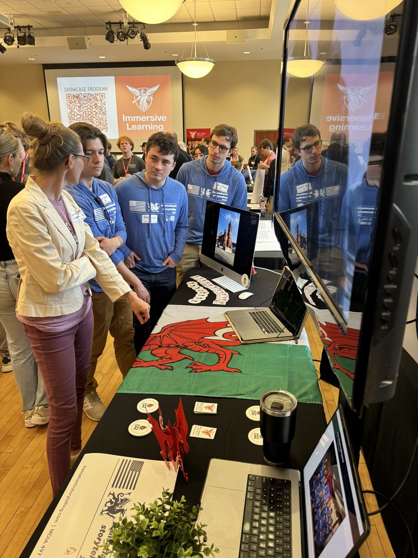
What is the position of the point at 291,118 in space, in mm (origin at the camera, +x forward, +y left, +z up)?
(1353, -302, 583)

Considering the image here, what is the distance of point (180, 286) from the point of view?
215 centimetres

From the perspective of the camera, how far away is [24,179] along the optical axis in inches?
114

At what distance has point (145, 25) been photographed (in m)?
6.94

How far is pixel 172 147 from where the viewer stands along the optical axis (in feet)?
7.00

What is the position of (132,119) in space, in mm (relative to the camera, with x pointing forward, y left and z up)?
(9305, 1916, 4001)

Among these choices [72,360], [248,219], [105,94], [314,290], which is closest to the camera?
[314,290]

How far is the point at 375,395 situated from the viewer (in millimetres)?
512

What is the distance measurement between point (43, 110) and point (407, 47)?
11.2 meters

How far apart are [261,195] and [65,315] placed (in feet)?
11.0

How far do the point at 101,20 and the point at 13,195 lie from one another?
22.8 feet

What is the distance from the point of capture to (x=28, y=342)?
6.91ft

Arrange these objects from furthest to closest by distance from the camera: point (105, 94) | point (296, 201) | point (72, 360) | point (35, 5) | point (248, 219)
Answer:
point (105, 94) → point (35, 5) → point (248, 219) → point (72, 360) → point (296, 201)

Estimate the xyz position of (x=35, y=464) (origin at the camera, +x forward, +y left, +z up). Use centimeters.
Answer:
(195, 91, -97)

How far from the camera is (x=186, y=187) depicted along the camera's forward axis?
8.98ft

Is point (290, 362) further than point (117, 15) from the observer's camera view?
No

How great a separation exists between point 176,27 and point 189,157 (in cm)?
402

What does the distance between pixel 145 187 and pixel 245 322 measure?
43.2 inches

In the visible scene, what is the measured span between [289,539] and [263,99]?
9508 millimetres

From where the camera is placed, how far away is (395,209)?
1.38ft

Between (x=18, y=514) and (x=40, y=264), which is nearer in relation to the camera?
(x=40, y=264)

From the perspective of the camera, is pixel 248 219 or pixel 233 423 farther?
pixel 248 219

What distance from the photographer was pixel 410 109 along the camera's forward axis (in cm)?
39
